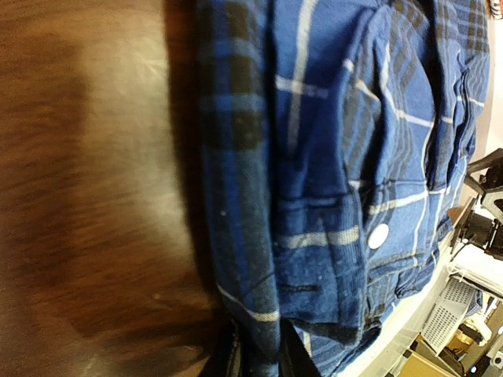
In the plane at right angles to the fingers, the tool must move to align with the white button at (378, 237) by 2.1 inches to the right and 0.9 inches up.
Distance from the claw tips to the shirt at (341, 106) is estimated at 3.3 inches.
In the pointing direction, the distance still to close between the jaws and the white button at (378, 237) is 1.2 inches.
